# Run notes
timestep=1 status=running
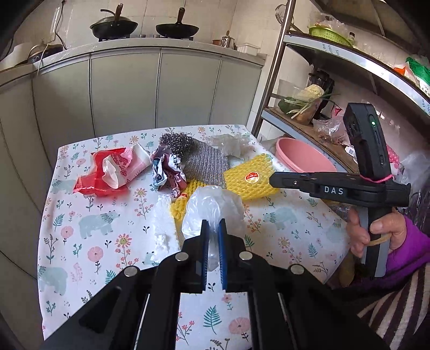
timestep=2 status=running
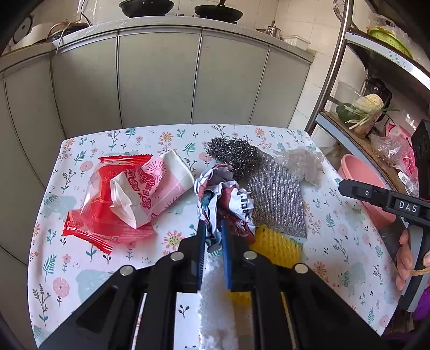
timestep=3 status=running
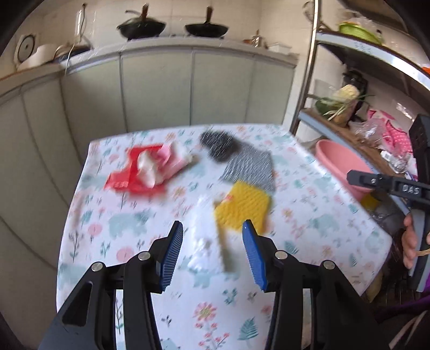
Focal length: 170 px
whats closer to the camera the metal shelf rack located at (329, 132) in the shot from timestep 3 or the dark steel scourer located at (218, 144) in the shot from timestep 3 dark steel scourer
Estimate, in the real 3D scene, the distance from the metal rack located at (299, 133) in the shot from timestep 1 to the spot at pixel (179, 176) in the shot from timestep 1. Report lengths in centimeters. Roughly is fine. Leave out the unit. 54
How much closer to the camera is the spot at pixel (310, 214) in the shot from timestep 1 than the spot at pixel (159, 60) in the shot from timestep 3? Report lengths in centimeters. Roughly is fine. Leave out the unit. 40
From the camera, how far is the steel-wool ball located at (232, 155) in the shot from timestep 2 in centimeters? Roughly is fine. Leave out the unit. 19
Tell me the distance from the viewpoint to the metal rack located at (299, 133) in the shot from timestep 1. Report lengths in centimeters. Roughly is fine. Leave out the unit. 57
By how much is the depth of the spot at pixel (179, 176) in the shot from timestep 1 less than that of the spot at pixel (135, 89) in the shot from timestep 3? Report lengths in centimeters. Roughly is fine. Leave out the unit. 49
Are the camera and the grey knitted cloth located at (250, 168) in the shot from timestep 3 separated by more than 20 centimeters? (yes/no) Yes
